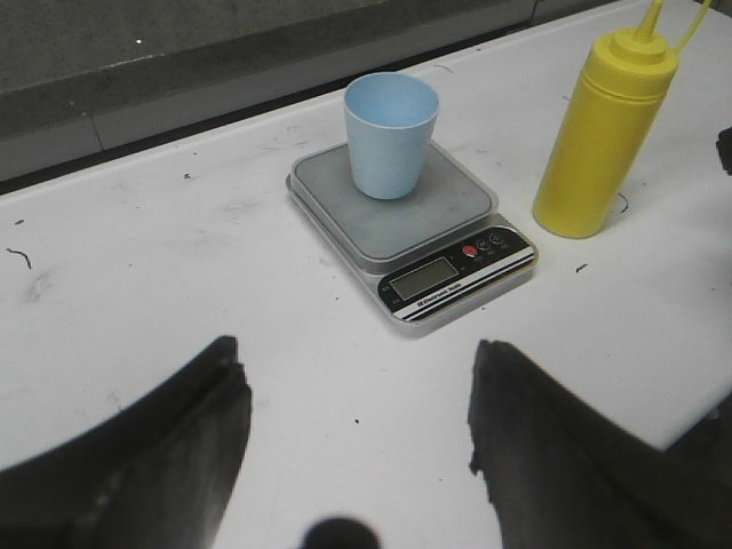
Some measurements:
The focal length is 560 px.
**Question:** If a sheet were pulled sideways across the picture so it covered the bottle near x=631, y=65 before the cup, which side would it come from, right or left?
**Answer:** right

**Question:** Which direction, as seen by the camera, would carry the bottle near x=631, y=65 toward the cup rather than away from it: left or right?
**Answer:** left

